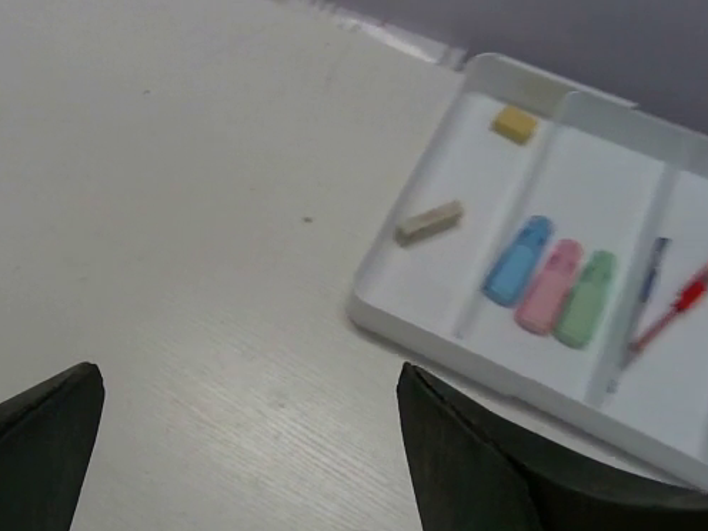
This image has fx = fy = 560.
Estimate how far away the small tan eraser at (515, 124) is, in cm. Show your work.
True size: about 3.4 cm
Endpoints: (497, 114), (532, 134)
Size in the image = sqrt((532 - 497)^2 + (134 - 114)^2) = 40 px
Depth = focal length * true size / size in the image = 560 * 3.4 / 40 = 47.6 cm
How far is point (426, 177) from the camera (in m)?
0.475
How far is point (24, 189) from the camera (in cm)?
48.3
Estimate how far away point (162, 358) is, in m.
0.415
